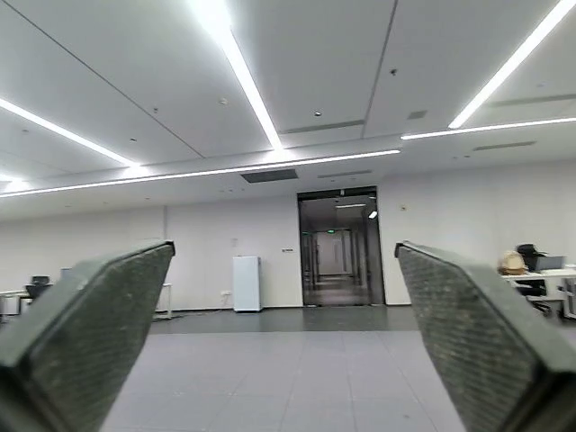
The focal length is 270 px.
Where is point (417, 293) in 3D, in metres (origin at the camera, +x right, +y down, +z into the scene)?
(0.045, 0.021, 0.094)

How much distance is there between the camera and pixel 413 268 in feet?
0.308

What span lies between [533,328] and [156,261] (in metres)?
0.106

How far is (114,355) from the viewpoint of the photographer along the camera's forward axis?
82 millimetres

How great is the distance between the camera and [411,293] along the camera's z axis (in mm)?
99

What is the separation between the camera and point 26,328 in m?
0.064

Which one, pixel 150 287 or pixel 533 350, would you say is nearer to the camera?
pixel 533 350

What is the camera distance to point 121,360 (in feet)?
0.277

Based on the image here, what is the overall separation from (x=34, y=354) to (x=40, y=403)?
0.013 m

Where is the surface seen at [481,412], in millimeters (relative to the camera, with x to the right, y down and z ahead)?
(55, 51, 77)

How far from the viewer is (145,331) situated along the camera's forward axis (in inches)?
3.57

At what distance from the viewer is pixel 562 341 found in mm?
63

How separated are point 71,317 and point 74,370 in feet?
0.050

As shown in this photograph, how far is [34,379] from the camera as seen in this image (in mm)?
62

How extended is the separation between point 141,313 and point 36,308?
0.085ft

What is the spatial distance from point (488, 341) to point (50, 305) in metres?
0.114

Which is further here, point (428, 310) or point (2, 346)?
point (428, 310)

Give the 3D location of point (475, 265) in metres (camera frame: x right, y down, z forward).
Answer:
(0.053, 0.009, 0.077)

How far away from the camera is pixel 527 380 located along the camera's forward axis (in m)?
0.063
